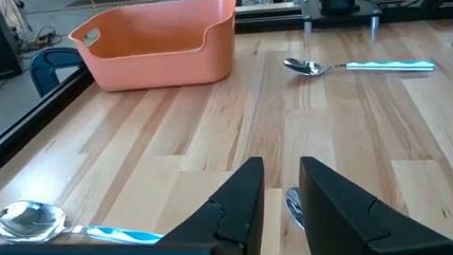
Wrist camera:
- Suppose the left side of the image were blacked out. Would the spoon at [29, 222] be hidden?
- yes
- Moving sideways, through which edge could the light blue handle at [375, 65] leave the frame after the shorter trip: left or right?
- right
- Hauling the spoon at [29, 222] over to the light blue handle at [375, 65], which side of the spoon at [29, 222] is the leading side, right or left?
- right
